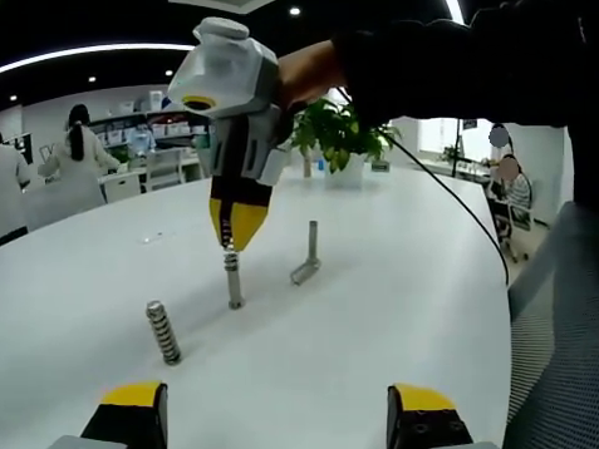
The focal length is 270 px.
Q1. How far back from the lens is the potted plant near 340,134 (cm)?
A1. About 83.7 cm.

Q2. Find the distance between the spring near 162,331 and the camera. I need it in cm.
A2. I'd say 16.8 cm.

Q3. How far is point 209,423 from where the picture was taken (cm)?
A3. That's 13.1 cm.

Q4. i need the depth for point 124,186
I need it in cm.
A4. 240.3 cm, roughly.

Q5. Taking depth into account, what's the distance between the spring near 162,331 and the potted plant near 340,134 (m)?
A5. Straight line: 0.804 m.

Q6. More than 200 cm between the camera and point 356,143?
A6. no

